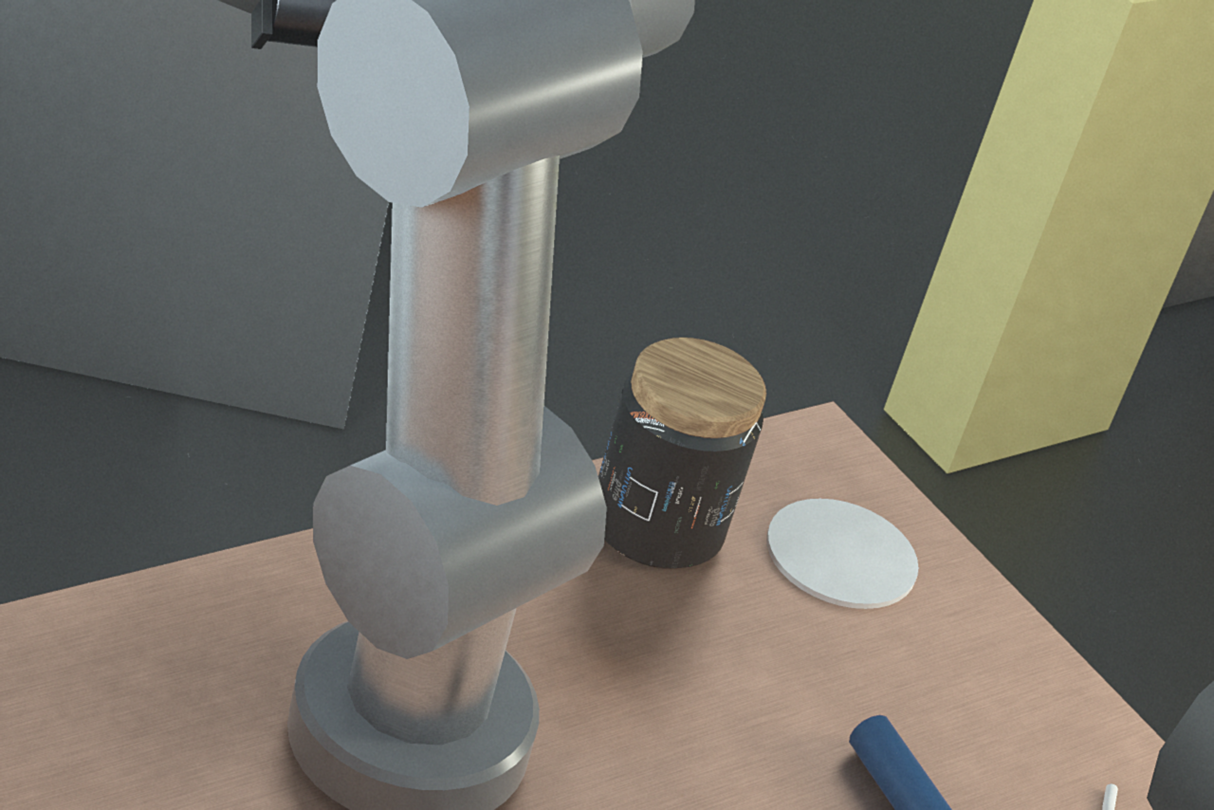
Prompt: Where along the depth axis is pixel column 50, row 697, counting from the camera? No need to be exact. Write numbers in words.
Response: four feet

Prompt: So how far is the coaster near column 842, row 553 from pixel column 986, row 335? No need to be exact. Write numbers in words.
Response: four feet

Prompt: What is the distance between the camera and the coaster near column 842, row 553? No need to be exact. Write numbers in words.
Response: five feet

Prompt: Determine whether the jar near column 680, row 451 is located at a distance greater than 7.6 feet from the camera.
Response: no

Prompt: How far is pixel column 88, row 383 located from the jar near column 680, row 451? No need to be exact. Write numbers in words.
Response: four feet

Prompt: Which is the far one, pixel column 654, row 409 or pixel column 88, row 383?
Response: pixel column 88, row 383

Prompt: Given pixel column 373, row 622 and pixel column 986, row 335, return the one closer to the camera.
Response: pixel column 373, row 622

